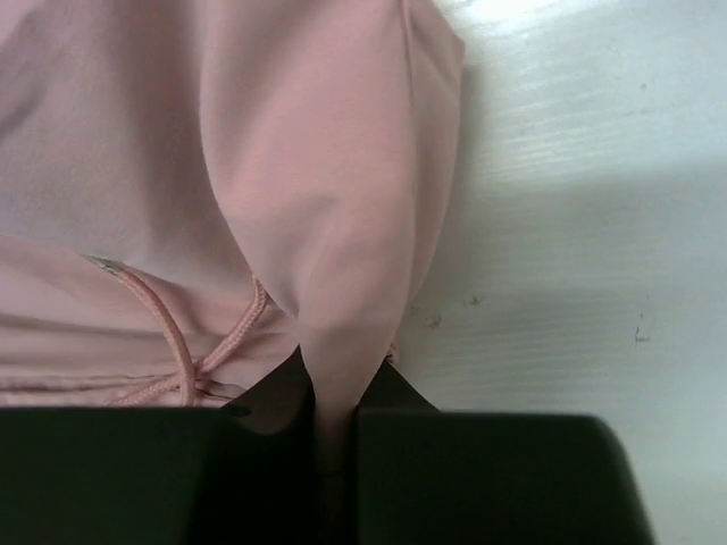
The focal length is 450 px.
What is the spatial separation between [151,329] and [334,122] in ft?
0.33

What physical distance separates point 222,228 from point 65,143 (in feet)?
0.18

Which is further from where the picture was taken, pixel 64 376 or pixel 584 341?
pixel 64 376

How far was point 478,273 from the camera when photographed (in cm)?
13.9

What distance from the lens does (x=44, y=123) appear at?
0.451 feet

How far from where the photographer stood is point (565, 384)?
5.64 inches

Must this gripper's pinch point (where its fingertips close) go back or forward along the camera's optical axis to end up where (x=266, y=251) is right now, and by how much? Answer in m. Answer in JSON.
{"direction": "back", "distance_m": 0.029}

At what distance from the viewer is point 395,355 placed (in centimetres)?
15.9

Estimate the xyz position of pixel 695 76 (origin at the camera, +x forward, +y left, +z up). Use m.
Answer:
(0.104, -0.078, 0.048)

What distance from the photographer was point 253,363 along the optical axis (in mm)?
155

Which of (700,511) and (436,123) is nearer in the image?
(436,123)

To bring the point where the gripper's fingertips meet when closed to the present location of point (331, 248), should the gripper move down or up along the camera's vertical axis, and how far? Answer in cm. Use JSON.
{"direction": "up", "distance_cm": 2.4}

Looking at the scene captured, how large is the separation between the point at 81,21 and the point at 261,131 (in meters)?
0.06

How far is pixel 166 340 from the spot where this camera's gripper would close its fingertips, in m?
0.07

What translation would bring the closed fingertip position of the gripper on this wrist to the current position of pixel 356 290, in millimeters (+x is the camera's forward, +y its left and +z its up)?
(-46, -5, 14)

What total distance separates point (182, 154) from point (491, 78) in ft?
0.32

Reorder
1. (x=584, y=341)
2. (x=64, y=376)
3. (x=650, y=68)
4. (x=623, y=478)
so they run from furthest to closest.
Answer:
(x=64, y=376) → (x=584, y=341) → (x=650, y=68) → (x=623, y=478)

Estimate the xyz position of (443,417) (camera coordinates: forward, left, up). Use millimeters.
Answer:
(33, -6, -10)

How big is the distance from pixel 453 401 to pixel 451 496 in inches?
5.37

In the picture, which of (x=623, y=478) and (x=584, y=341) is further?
(x=584, y=341)

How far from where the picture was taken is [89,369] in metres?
0.17

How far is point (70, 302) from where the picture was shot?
16.1 centimetres

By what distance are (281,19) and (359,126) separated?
1.36 inches

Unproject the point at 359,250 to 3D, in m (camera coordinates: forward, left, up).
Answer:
(0.106, 0.001, 0.007)

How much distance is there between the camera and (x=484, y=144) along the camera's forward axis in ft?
0.41

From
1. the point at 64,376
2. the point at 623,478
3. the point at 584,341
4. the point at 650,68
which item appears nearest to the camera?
the point at 623,478

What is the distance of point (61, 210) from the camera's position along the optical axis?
0.473 feet
